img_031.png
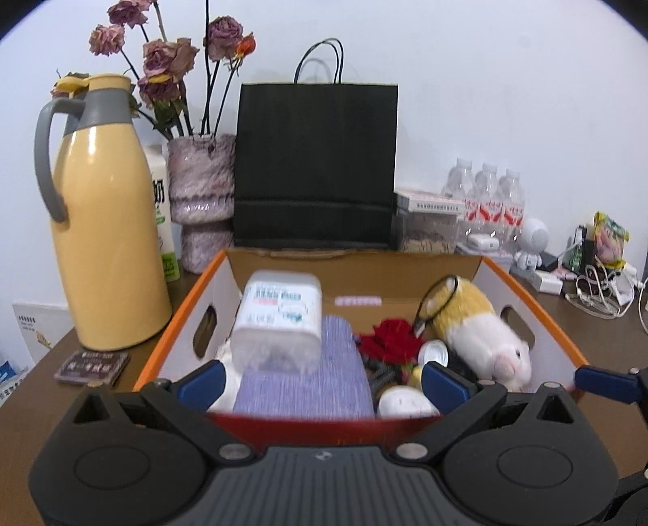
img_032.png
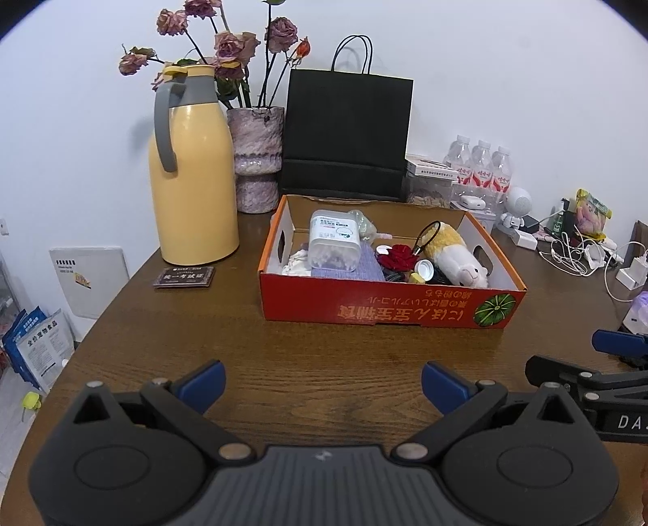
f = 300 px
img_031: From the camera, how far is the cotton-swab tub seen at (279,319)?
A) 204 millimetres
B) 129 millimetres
A
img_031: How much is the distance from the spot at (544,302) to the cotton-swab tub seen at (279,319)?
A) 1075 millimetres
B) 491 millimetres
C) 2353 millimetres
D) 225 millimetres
B
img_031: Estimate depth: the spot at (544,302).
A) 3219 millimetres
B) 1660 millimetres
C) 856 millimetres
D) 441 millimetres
D
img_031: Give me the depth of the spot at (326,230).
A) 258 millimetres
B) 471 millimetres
B
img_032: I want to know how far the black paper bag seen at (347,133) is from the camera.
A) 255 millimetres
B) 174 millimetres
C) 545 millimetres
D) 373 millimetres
C
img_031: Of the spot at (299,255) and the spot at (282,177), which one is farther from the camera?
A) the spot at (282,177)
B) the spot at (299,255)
A
